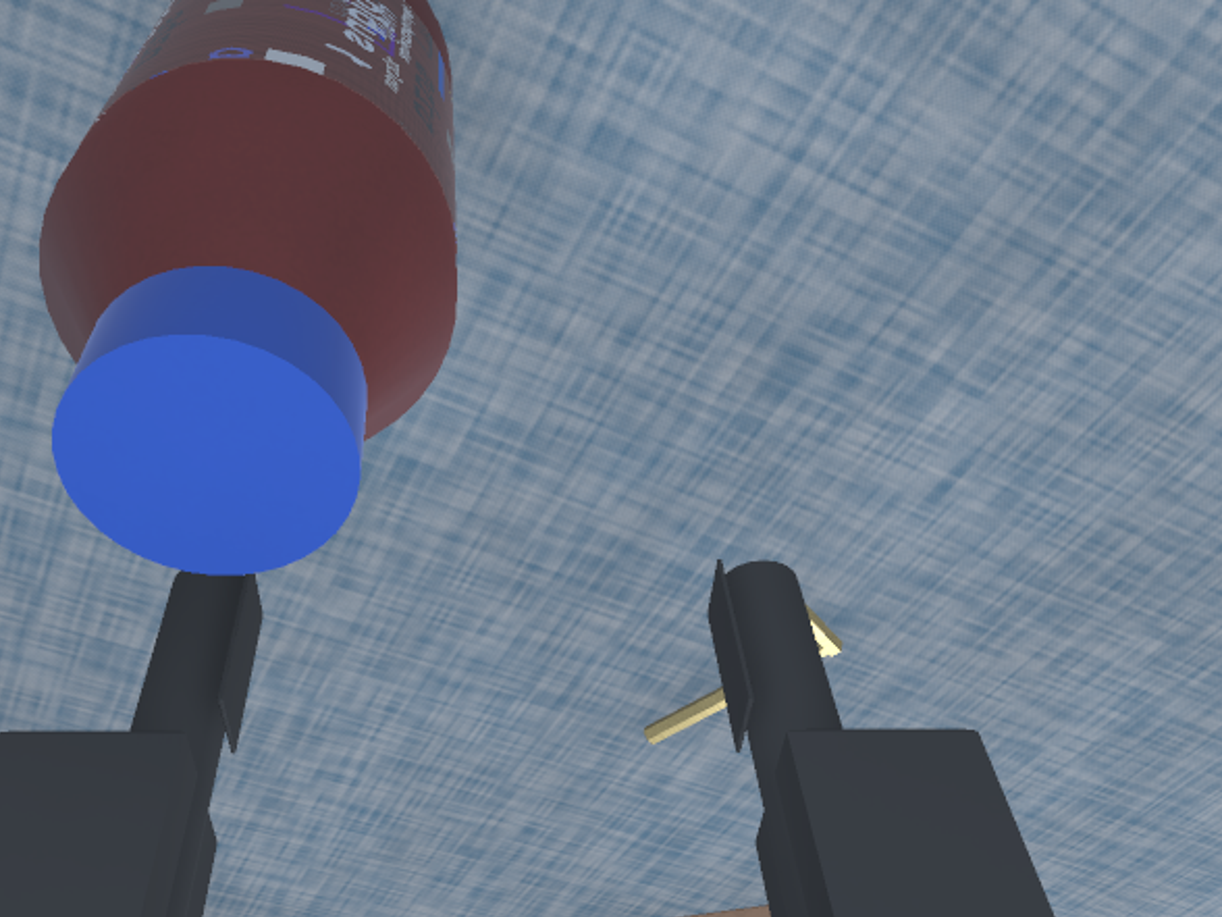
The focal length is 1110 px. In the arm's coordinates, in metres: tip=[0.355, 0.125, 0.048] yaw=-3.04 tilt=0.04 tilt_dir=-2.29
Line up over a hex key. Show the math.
Hex key: pixel (715, 699)
Going straight down, the gripper lands at: (471, 299)
Gap right in the picture: about 0.064 m
Gap up in the picture: about -0.120 m
Picture right, in the arm's axes = (cos(yaw), sin(yaw)) = (cos(-3.04), sin(-3.04)) = (-0.995, -0.101)
Picture up, in the arm's axes = (-sin(yaw), cos(yaw)) = (0.101, -0.995)
Move = gap right * picture right + gap up * picture up = 0.064 * (-0.995, -0.101) + (-0.120) * (0.101, -0.995) = (-0.076, 0.113) m
Goal = tip + move = (0.355, 0.125) + (-0.076, 0.113) = (0.279, 0.238) m
Length of the move = sqrt((-0.076)^2 + 0.113^2) = 0.136 m
Lined up before moving (within 0.02 m)? 0.136 >= 0.02, so no
